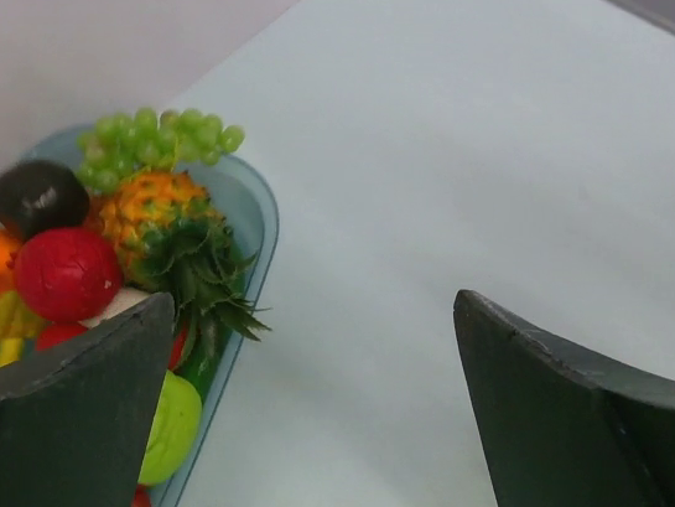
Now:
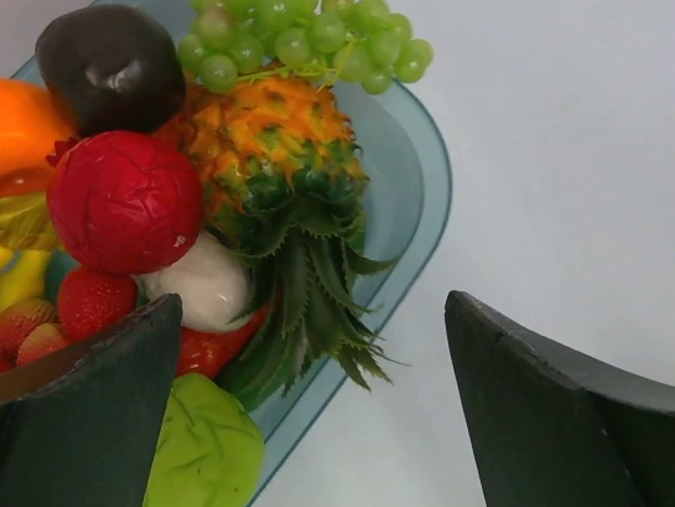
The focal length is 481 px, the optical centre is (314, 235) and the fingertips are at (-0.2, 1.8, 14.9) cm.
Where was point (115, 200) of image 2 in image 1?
[59, 265]
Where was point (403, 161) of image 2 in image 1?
[244, 199]
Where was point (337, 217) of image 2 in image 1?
[206, 240]
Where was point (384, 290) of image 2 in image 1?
[254, 278]
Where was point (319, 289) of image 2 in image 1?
[204, 284]
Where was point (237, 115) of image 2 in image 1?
[126, 202]
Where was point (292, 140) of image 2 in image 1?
[163, 204]
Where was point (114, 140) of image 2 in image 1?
[49, 233]
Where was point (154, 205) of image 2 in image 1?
[84, 262]
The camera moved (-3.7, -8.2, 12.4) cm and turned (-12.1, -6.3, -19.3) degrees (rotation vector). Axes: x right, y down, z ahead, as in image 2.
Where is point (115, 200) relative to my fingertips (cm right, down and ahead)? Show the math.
Match in image 1: (59, 265)
Lens distortion: small
With the camera's turn undone = (59, 265) rotated by (12.1, 6.3, 19.3) degrees = (138, 90)
Disparity in y = 90 − 200 = -110 px
Pixels from centre = 90 − 235 = -145 px
Depth = (focal length × move down − pixels from centre × move ahead) ÷ disparity = (481 × (-8.2) − (-145) × 12.4) ÷ (-110) = (-3944.2 − (-1798)) ÷ (-110) = -2146.2 ÷ (-110) = 19.5 cm
Right of the camera = (x − centre x) × depth ÷ focal length = (115 − 314) × 19.5 ÷ 481 = -8.1 cm
Down from the camera = (y − centre y) × depth ÷ focal length = (200 − 235) × 19.5 ÷ 481 = -1.4 cm
Offset = (right, down, depth) − fingertips = (-8.1, -1.4, 19.5) − (-0.2, 1.8, 14.9) = (-7.9, -3.2, 4.6) cm
Would closing now pinch that exact spot? no
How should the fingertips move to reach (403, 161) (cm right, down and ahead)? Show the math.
Match in image 1: (244, 199)
Lens distortion: small
With the camera's turn undone = (244, 199) rotated by (12.1, 6.3, 19.3) degrees = (328, 83)
Disparity in y = 83 − 161 = -78 px
Pixels from centre = 83 − 235 = -152 px
Depth = (focal length × move down − pixels from centre × move ahead) ÷ disparity = (481 × (-8.2) − (-152) × 12.4) ÷ (-78) = (-3944.2 − (-1884.8)) ÷ (-78) = -2059.4 ÷ (-78) = 26.4 cm
Right of the camera = (x − centre x) × depth ÷ focal length = (403 − 314) × 26.4 ÷ 481 = 4.9 cm
Down from the camera = (y − centre y) × depth ÷ focal length = (161 − 235) × 26.4 ÷ 481 = -4.1 cm
Offset = (right, down, depth) − fingertips = (4.9, -4.1, 26.4) − (-0.2, 1.8, 14.9) = (5.1, -5.9, 11.5) cm
Would closing now pinch that exact spot? no
